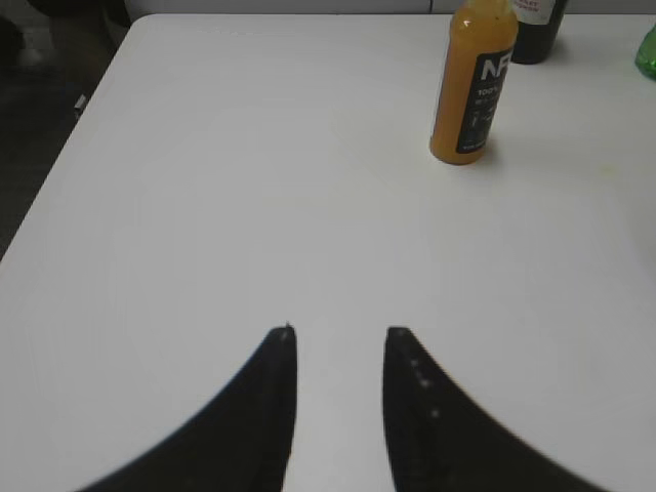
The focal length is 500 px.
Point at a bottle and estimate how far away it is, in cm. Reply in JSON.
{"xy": [484, 25], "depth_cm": 33.3}
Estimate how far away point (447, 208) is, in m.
0.40
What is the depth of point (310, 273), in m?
0.37
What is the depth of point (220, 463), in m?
0.07
